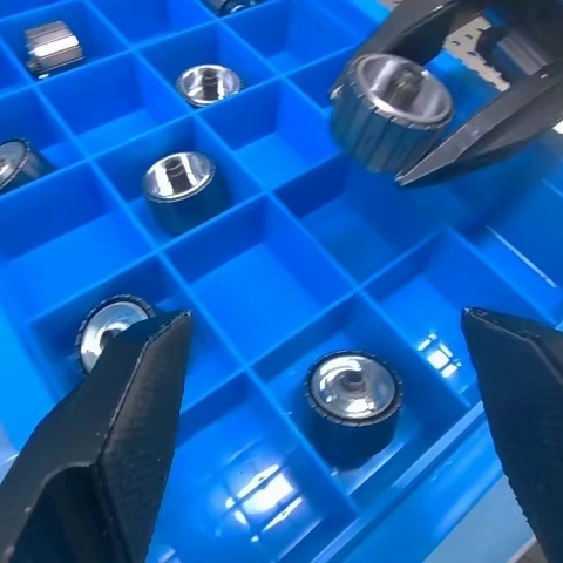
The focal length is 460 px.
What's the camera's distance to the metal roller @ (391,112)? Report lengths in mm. Around 132 millimeters.
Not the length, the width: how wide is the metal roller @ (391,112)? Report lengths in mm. I'd say 33 millimeters.
